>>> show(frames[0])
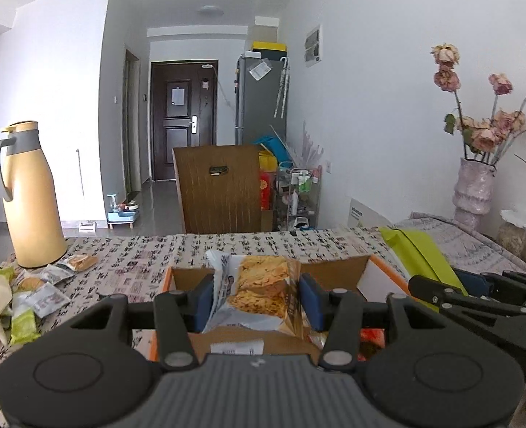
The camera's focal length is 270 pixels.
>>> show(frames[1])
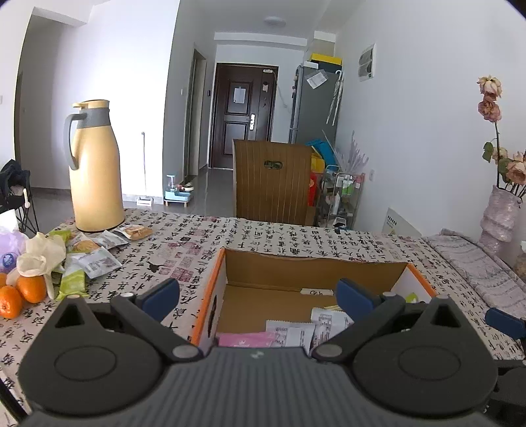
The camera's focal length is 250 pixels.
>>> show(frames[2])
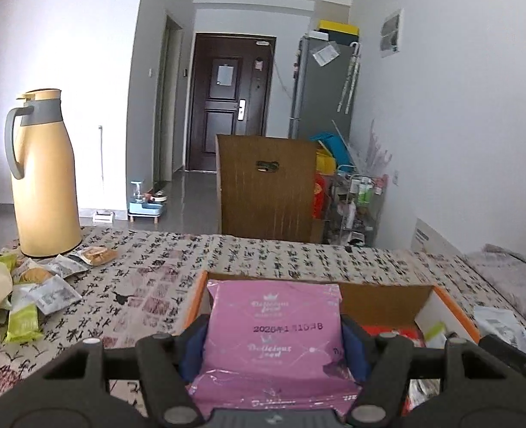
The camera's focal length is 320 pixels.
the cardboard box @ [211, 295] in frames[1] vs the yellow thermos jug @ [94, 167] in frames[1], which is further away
The yellow thermos jug is farther.
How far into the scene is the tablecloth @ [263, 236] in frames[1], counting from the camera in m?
I'd estimate 0.58 m.
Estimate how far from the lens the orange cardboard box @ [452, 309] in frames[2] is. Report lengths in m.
Depth: 0.35 m.
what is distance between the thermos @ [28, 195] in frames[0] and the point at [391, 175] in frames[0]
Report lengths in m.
Roughly 1.40 m in a straight line.
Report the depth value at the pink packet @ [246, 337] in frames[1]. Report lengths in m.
Approximately 0.27 m.
